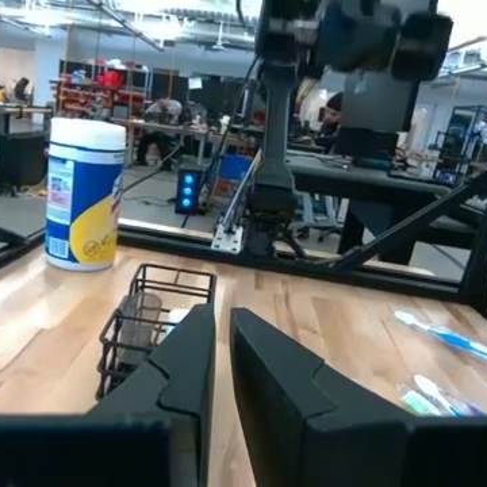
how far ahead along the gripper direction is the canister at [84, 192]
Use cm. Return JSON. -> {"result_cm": 40.6}
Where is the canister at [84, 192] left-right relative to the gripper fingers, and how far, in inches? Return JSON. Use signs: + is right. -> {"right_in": -4.9}
